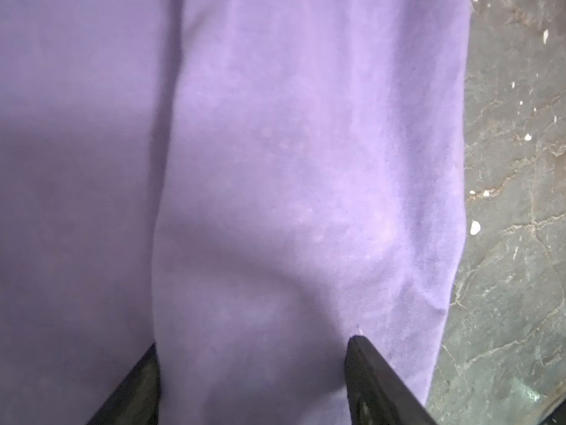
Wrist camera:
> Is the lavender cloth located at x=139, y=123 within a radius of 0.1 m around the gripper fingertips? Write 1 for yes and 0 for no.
1
